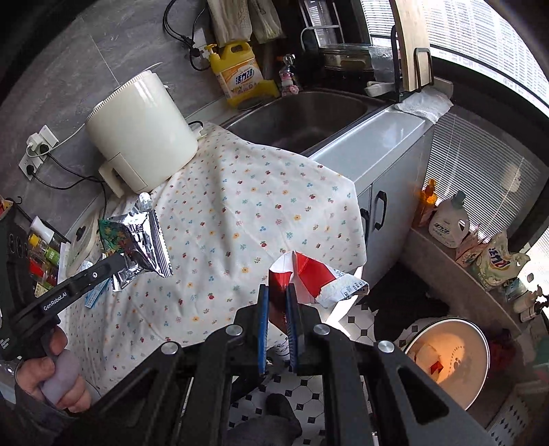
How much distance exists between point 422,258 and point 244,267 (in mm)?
916

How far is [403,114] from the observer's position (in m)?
0.334

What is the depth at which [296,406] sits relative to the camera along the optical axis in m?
0.799

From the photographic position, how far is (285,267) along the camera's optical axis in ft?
0.426

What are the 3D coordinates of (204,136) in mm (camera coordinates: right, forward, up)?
(-182, 487, 257)

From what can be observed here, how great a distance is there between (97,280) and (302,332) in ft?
0.635

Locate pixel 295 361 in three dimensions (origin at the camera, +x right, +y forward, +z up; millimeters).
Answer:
(8, 67, -46)

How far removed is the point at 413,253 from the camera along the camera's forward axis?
83.5 cm

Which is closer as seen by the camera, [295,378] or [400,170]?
[400,170]

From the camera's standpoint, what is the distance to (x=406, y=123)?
0.316m

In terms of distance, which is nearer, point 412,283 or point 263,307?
point 263,307

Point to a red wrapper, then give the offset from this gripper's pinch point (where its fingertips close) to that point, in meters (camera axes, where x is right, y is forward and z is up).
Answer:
[309,274], offset (0.020, -0.006, 0.013)

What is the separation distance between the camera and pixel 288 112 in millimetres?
580

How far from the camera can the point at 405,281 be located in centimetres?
96.1

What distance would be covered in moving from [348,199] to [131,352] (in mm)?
378

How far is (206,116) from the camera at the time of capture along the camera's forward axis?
59.6 centimetres

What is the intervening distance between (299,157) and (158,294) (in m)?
0.295

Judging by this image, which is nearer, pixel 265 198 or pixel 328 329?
pixel 328 329
